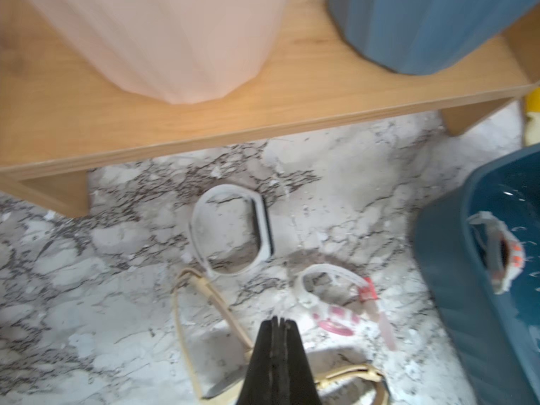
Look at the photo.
Operator: Left or right: where is the beige watch at (339, 374) relative to the jaws?
Robot: Right
Operator: Question for the scene: gripper goes 0.05 meters ahead in its facing direction — is the beige watch at (339, 374) still beyond it? Reply YES or NO.
Robot: NO
Operator: Homework: given the wrist camera view, must the robot's hand move up or down to point directly at the beige watch at (339, 374)?
Robot: Down
